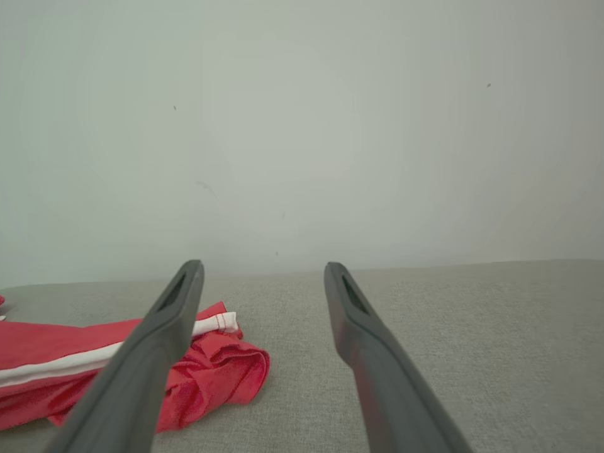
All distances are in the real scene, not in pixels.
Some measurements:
Going straight from the spot at pixel (523, 54) to the spot at pixel (579, 241) covers 37.0 centimetres.
As the crow flies, the spot at pixel (542, 16) to the spot at pixel (172, 422) is 70.3 centimetres.
The camera is separated from the spot at pixel (172, 422) by 20.3 centimetres.
The scene depth at the spot at pixel (99, 277) is 75.2 centimetres.
